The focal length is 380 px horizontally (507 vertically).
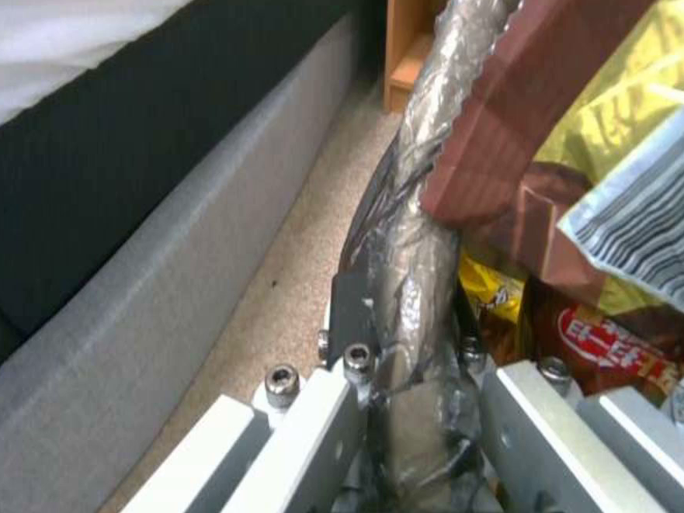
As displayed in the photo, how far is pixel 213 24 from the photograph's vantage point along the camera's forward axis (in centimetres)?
39.2

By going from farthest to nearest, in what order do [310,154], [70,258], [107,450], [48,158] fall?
1. [310,154]
2. [107,450]
3. [70,258]
4. [48,158]

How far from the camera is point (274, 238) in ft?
2.09

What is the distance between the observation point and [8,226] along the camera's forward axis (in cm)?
27.3

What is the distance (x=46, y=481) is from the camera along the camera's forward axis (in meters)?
0.34

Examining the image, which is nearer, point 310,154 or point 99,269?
point 99,269

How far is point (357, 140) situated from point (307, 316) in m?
0.35

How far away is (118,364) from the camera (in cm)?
37.3

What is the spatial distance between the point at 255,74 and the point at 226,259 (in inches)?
7.12

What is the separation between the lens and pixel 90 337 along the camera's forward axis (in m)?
0.34

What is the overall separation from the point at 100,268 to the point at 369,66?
768 mm

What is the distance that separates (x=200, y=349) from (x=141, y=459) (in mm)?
115

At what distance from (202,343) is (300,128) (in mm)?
305

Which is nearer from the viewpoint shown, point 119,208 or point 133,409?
point 119,208

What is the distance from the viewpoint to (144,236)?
0.38 metres

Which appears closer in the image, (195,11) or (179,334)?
(195,11)

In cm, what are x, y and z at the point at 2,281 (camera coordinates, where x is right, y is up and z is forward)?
(-25.2, -1.4, 28.1)

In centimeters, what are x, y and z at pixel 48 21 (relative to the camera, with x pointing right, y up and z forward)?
(-19.6, 11.8, 25.4)

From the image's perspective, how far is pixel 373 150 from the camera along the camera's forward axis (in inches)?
30.83

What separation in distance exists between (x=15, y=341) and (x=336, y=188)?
507 mm

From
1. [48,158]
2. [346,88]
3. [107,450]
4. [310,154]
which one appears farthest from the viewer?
[346,88]

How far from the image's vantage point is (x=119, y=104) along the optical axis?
326 mm

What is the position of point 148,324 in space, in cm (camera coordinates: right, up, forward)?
(-20.0, -5.3, 39.3)
